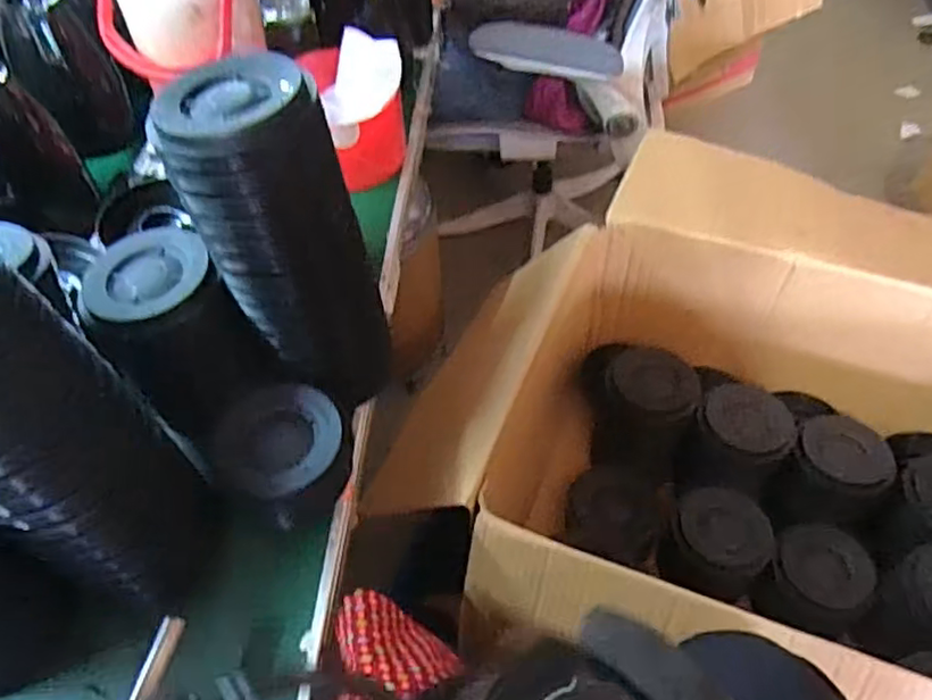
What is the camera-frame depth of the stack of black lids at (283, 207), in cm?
61.0
